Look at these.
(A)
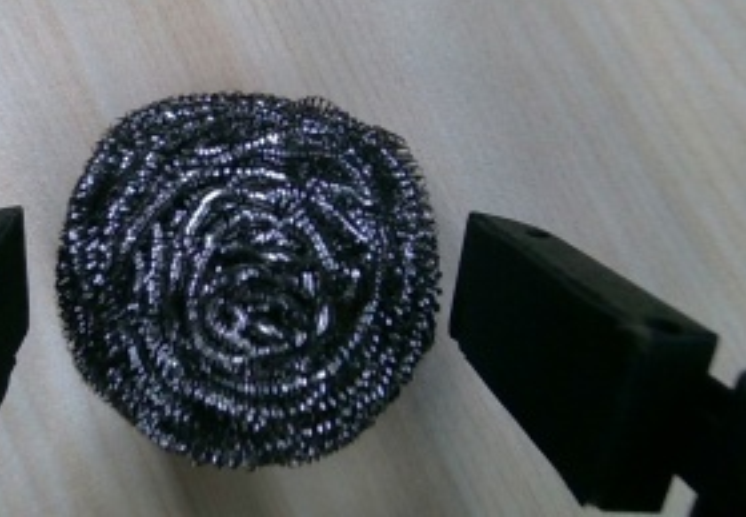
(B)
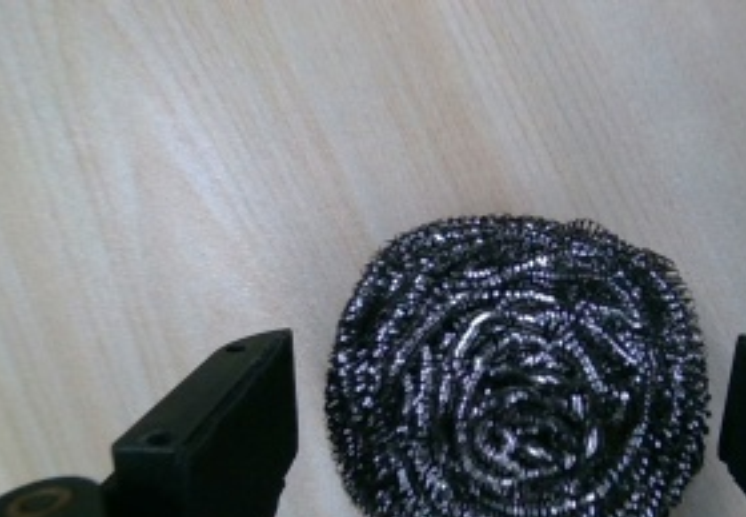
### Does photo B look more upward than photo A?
Yes.

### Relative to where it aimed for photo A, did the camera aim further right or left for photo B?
Left.

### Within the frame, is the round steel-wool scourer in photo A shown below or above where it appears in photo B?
Above.

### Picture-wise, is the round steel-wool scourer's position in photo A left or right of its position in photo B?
Left.

